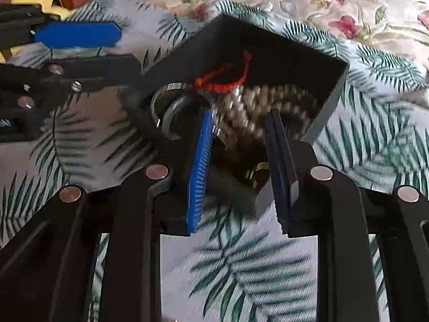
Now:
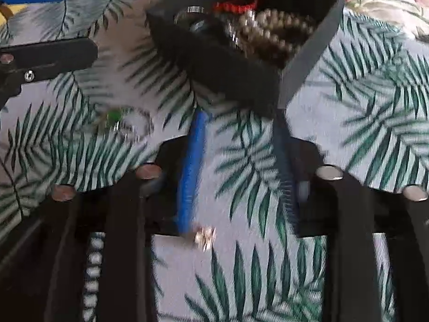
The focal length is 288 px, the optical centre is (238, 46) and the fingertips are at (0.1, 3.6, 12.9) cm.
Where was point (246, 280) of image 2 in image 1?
out of view
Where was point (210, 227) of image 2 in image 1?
out of view
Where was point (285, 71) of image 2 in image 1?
[265, 187]
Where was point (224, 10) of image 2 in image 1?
[207, 89]
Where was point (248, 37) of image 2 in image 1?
[232, 123]
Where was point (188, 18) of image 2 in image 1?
[167, 95]
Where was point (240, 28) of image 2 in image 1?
[224, 110]
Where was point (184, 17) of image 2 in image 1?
[163, 95]
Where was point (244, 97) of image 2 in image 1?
[222, 197]
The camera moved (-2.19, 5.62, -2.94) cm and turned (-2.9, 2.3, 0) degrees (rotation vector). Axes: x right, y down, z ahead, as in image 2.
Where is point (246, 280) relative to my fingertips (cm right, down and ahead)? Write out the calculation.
Same point in image 1: out of view, so can't triangulate
Depth by eye ~ 12.5 cm
Right of the camera ~ 0.4 cm
Down from the camera ~ 13.5 cm
From the fingertips = (right, down, depth) - fingertips = (0.4, 13.5, 12.5) - (0.1, 3.6, 12.9) = (0.3, 9.9, -0.4) cm
If I closed now, would that point be between the fingertips? no
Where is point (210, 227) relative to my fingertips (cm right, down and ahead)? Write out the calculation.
Same point in image 1: out of view, so can't triangulate
Depth by eye ~ 15.1 cm
Right of the camera ~ -1.8 cm
Down from the camera ~ 11.1 cm
From the fingertips = (right, down, depth) - fingertips = (-1.8, 11.1, 15.1) - (0.1, 3.6, 12.9) = (-1.9, 7.5, 2.2) cm
If I closed now, would that point be between the fingertips? no
